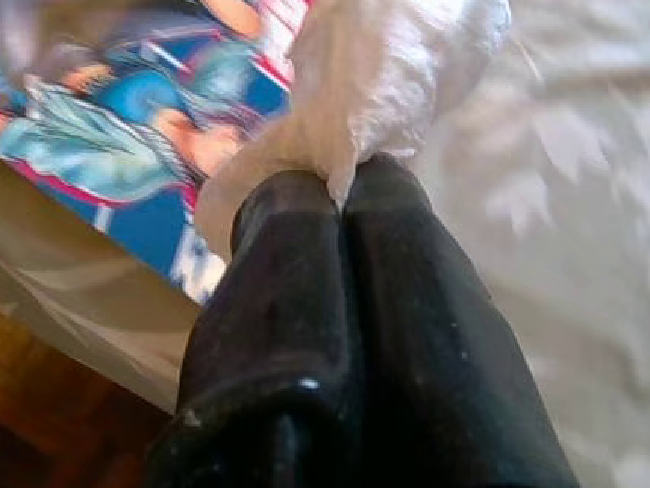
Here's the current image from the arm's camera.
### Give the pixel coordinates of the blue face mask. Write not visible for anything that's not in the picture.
not visible

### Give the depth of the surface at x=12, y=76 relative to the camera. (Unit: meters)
I'd estimate 0.239 metres.

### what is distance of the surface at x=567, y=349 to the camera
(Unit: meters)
The surface at x=567, y=349 sits about 0.298 metres away.

